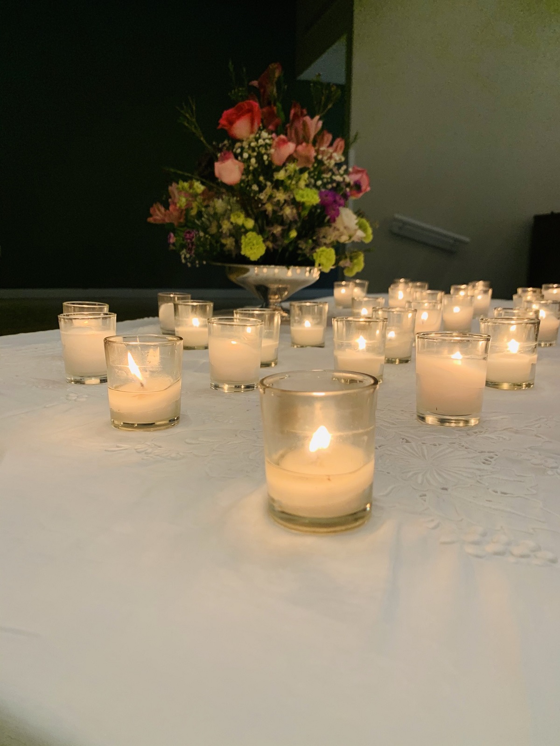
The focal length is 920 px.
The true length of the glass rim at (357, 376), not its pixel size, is 0.054 m.
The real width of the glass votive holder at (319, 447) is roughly 0.047 m.
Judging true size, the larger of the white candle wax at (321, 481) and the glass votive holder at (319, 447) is the glass votive holder.
